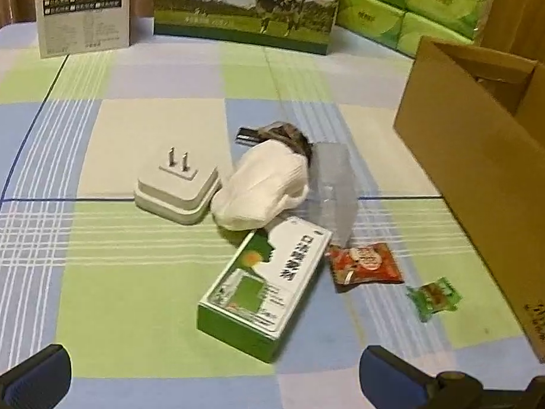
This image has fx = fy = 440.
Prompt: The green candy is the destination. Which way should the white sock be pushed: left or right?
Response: right

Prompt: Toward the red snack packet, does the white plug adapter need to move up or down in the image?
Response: down

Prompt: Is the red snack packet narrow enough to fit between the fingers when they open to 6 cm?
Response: yes

